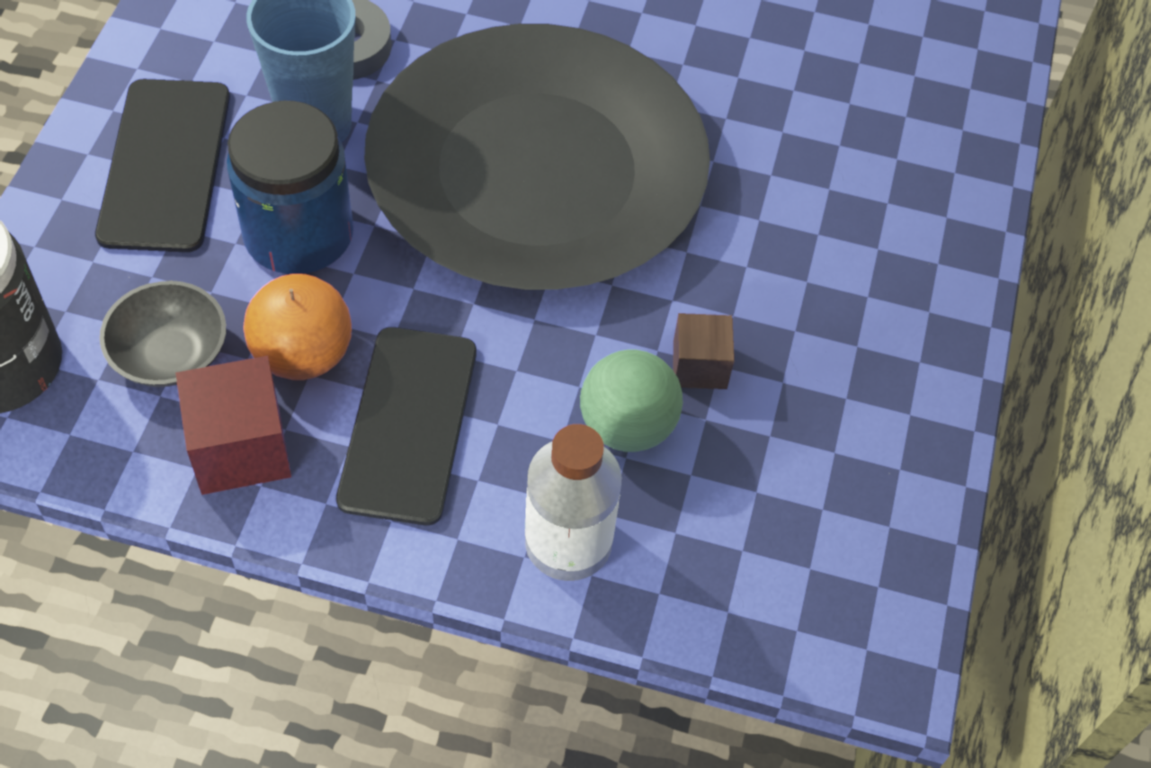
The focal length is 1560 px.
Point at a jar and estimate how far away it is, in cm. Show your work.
Location: (289, 187)
Edge pixels: (234, 198), (347, 176)
Size in pixels = √((347 − 234)² + (198 − 176)²) = 115 px
Real size ≈ 7.6 cm
Distance = focal length × real size ÷ size in pixels = 1560 × 7.6 ÷ 115 = 103.1 cm
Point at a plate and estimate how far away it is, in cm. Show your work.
Location: (537, 156)
Edge pixels: (364, 156), (709, 156)
Size in pixels = 709 − 364 = 345 px
Real size ≈ 25.0 cm
Distance = focal length × real size ÷ size in pixels = 1560 × 25.0 ÷ 345 = 113.0 cm
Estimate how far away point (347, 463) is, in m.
1.010
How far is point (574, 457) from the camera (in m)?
0.889
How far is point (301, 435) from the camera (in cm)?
102.9
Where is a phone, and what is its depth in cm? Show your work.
Location: (407, 426)
Edge pixels: (356, 415), (458, 436)
Size in pixels = √((458 − 356)² + (436 − 415)²) = 104 px
Real size ≈ 6.9 cm
Distance = focal length × real size ÷ size in pixels = 1560 × 6.9 ÷ 104 = 103.5 cm
